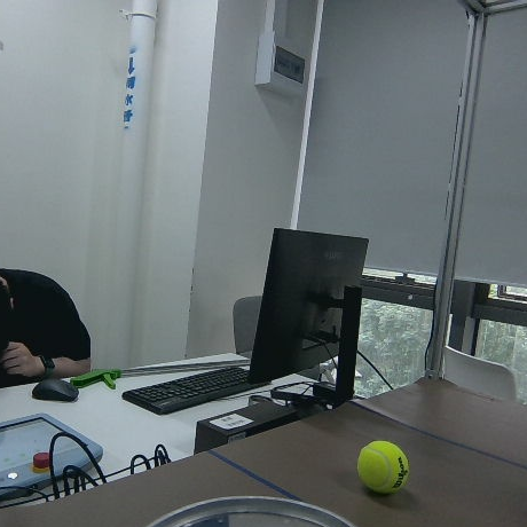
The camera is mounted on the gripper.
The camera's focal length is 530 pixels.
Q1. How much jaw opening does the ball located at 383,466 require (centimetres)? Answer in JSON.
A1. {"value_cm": 6.5}

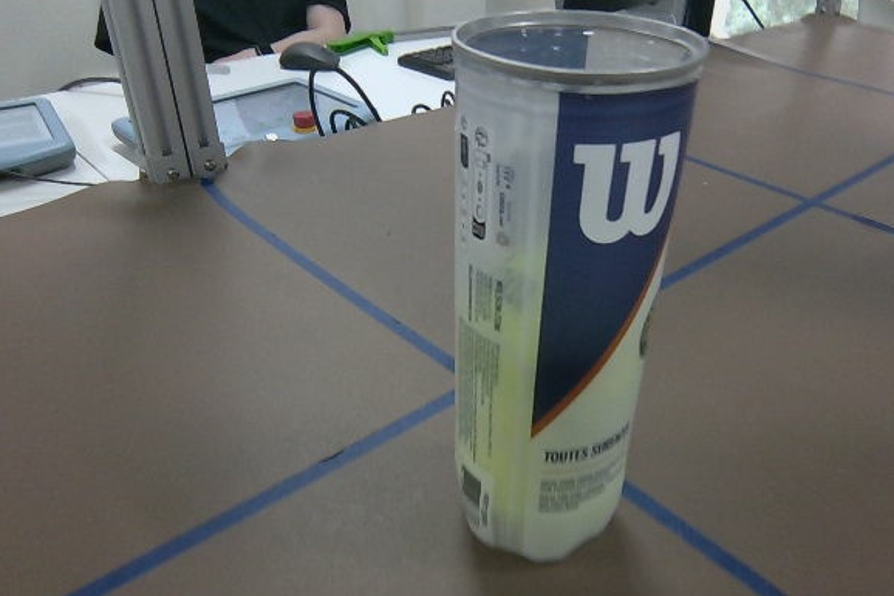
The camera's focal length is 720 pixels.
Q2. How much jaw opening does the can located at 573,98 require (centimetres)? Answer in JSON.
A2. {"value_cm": 7.1}

